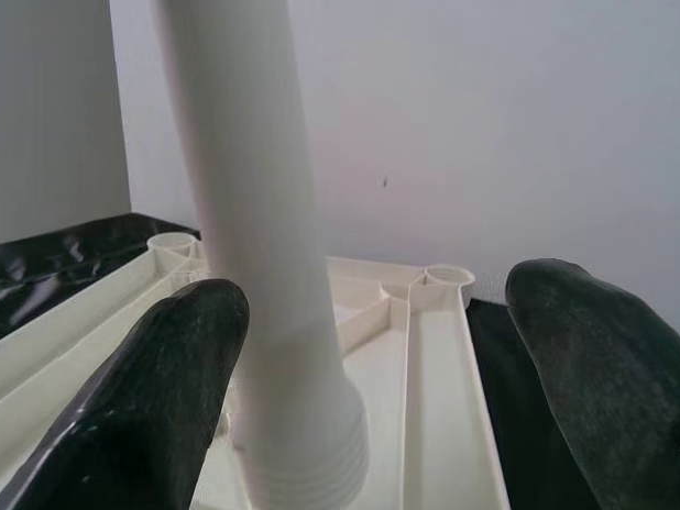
A string stretched from the surface at 21,381 to the surface at 591,121 would measure 52.2 cm.
The camera's distance to the surface at 271,148 is greater than its distance to the surface at 223,362 by 2.8 cm.
Measured in 3D, the distance from the surface at 254,385 to the surface at 563,268 is 8.4 cm.
Of the surface at 21,381 and the surface at 591,121, the one with the larger depth is the surface at 591,121.
